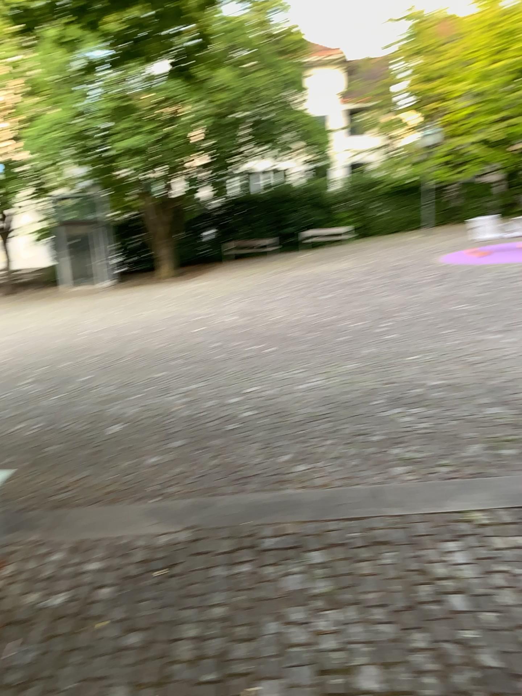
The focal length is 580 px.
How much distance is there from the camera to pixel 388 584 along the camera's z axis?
2359 mm

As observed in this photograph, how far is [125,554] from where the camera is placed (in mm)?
2773

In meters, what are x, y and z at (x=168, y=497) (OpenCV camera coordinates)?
(-0.58, 0.94, 3.59)

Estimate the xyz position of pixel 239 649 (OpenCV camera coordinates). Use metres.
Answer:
(-0.08, 1.09, 2.08)

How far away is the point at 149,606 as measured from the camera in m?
2.37

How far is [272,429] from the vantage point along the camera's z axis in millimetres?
4660

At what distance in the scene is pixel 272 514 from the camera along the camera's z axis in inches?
119

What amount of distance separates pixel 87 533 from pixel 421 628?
177 cm

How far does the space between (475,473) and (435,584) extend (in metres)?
1.21

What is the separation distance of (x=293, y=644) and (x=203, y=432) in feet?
9.19

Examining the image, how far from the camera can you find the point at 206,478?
388 cm

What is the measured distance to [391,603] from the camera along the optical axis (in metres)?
2.25

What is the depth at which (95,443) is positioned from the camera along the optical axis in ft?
15.9

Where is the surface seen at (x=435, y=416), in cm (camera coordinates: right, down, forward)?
(132, 53, 442)

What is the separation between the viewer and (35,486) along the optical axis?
4.05m

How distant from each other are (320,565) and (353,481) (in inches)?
41.8

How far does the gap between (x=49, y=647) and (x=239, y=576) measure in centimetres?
79
